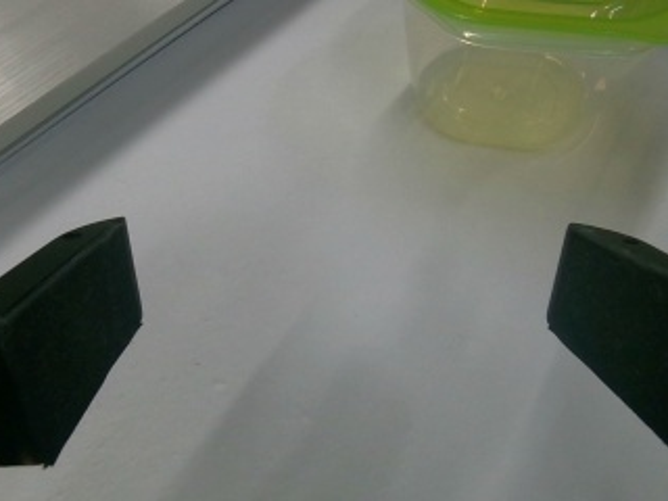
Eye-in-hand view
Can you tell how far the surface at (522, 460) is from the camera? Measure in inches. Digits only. 4.9
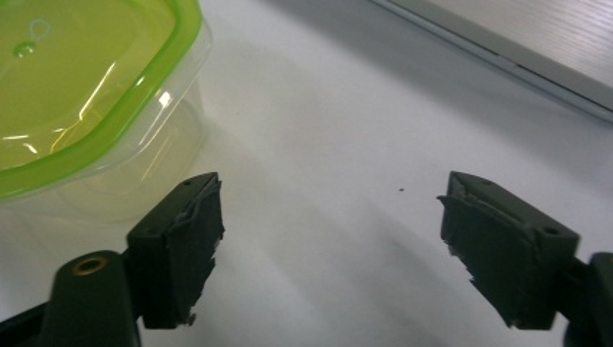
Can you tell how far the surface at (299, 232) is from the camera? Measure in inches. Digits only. 5.0
